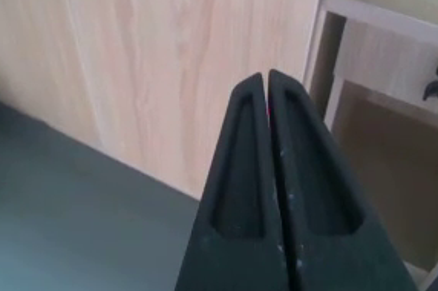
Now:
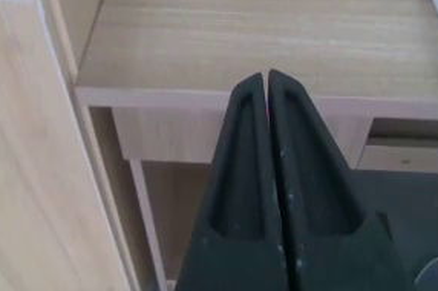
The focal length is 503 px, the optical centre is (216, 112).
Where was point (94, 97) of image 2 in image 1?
[339, 4]
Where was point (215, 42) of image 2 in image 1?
out of view
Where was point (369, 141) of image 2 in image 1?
out of view
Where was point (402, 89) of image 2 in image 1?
out of view
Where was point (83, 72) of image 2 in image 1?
out of view
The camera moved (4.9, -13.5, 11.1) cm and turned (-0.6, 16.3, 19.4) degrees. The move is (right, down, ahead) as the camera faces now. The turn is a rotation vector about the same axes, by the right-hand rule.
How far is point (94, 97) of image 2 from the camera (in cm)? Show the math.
Match in image 1: (339, 4)
Lens distortion: small
With the camera's turn undone = (339, 4) rotated by (0.6, -16.3, -19.4) degrees = (154, -10)
Parallax in y = -10 - 97 = -107 px
Pixels from centre = -10 - 112 = -122 px
Depth = (focal length · move down - pixels from centre · move ahead) / parallax = (503 · (-13.5) - (-122) · 11.1) / (-107) = (-6790.5 - (-1354.2)) / (-107) = -5436.3 / (-107) = 50.8 cm
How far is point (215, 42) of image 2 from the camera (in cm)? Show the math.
Match in image 1: out of view, so can't triangulate
Depth ≈ 55.6 cm
